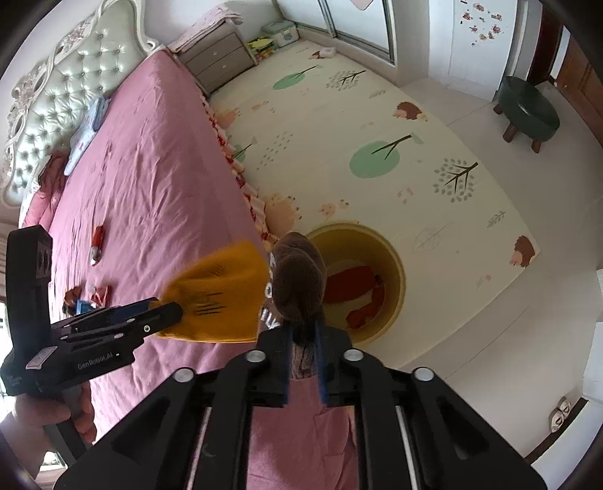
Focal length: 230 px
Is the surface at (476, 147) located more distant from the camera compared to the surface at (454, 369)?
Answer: Yes
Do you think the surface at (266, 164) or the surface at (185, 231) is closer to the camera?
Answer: The surface at (185, 231)
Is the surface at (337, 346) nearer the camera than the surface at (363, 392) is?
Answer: No
